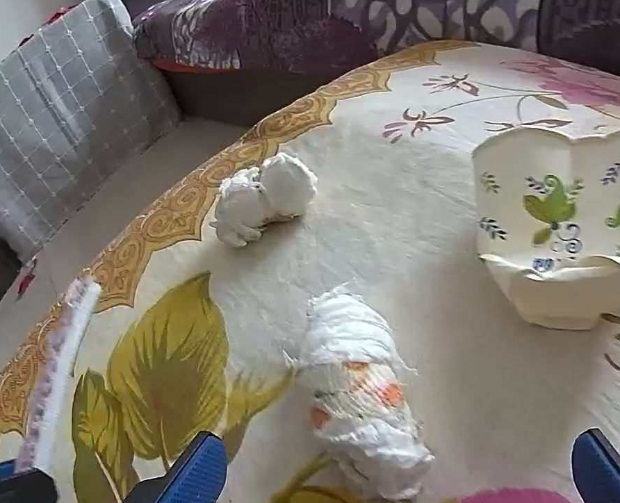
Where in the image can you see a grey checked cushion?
(48,128)

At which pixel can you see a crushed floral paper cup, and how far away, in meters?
(569, 240), 0.141 meters

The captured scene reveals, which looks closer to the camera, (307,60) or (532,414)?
(532,414)

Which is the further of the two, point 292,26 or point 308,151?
point 292,26

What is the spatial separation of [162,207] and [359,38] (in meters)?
0.338

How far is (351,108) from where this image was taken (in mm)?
310

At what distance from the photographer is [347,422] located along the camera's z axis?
129mm

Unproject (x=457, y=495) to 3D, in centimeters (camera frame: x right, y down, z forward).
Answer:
(4.7, 8.1, 12.0)

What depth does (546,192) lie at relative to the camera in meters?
0.151

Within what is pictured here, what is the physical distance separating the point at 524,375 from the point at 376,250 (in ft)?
0.310

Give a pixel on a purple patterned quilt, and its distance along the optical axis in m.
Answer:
(611,3), 0.248 m

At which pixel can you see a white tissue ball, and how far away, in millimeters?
(258, 202), 235 millimeters

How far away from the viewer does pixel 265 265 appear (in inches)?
9.13

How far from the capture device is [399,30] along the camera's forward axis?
1.465 ft

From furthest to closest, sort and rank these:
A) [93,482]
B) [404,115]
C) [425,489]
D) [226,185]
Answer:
[404,115] → [226,185] → [93,482] → [425,489]

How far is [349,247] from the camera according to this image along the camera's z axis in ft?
0.706

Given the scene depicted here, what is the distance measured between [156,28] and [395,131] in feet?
3.286

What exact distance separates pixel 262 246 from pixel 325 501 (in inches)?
5.65

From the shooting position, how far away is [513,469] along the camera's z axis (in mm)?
118

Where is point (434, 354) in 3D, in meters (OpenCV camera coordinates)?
(0.048, 0.040, 0.159)

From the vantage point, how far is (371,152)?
0.850 feet
